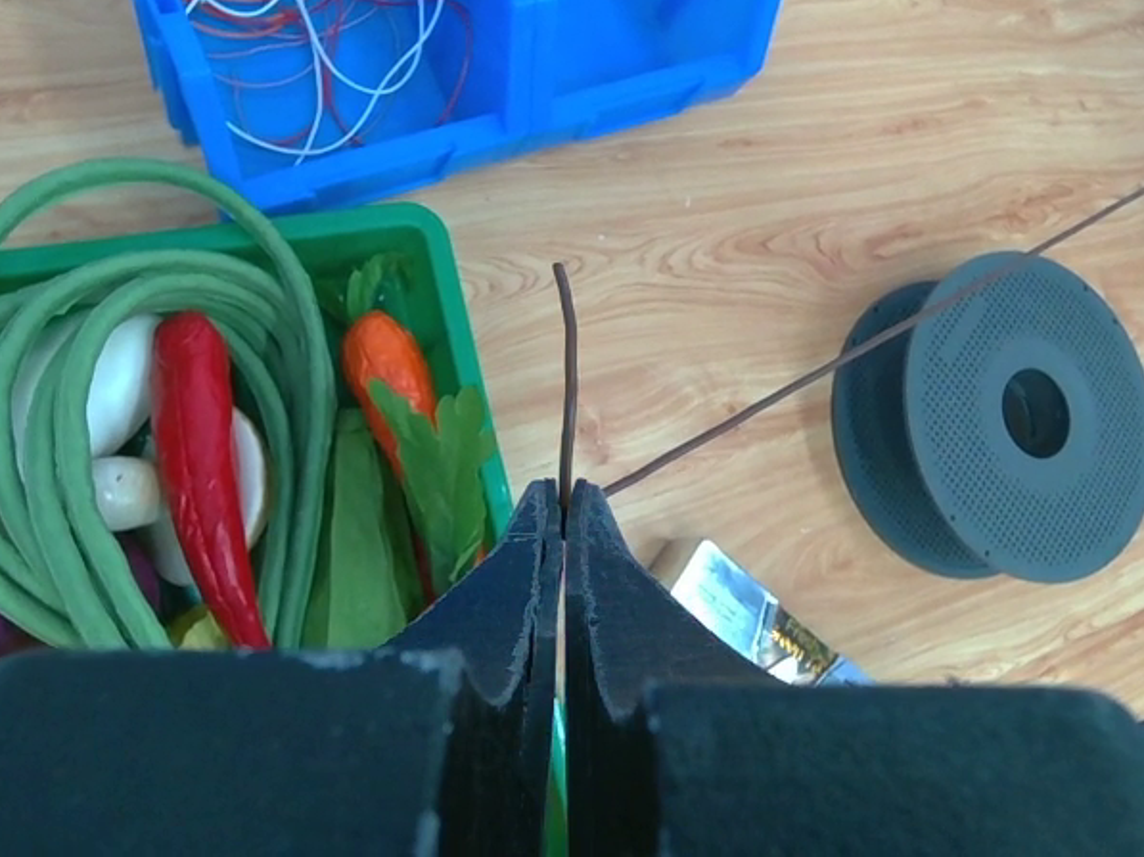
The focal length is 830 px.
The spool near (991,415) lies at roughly 18.7 inches from the camera.
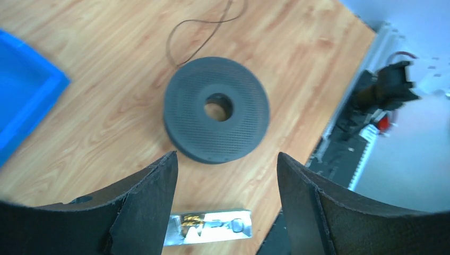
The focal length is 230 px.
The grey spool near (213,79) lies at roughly 16.8 inches from the camera.
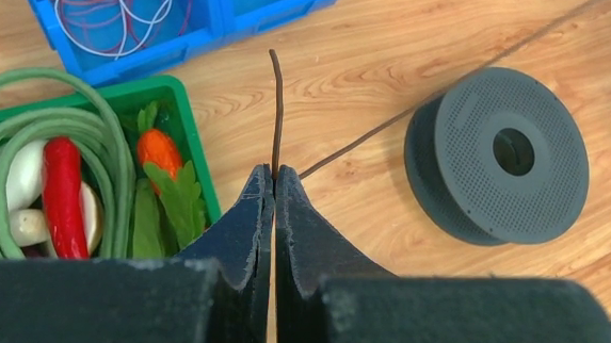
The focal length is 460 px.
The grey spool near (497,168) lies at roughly 19.4 inches from the camera.
